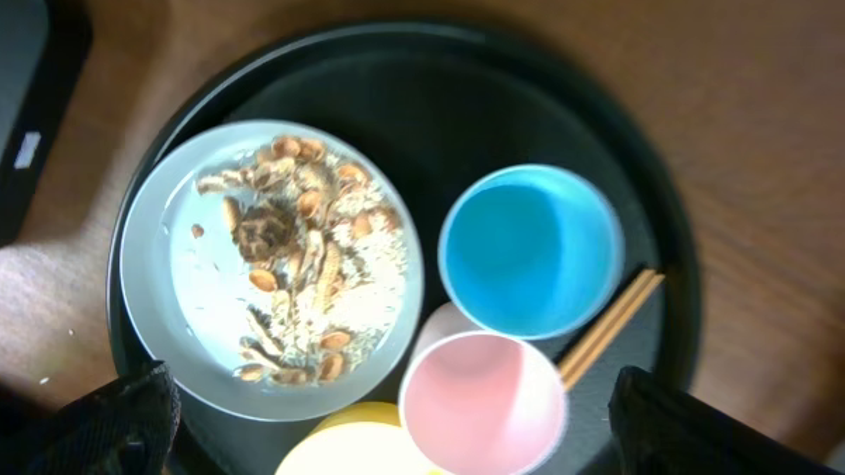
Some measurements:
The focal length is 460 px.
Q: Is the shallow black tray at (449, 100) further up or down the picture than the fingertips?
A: up
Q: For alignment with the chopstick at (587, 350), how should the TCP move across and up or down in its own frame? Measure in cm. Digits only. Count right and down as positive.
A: (12.2, 12.2)
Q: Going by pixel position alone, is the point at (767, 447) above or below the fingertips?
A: below
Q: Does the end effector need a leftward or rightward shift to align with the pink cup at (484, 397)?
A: right
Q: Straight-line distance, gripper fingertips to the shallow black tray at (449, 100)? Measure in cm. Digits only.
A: 21.3
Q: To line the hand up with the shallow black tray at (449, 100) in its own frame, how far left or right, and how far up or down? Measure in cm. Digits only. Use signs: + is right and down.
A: (3.4, -2.3)
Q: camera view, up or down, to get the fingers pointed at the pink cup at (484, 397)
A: down
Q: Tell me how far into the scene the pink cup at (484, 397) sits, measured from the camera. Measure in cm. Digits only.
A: 26.0
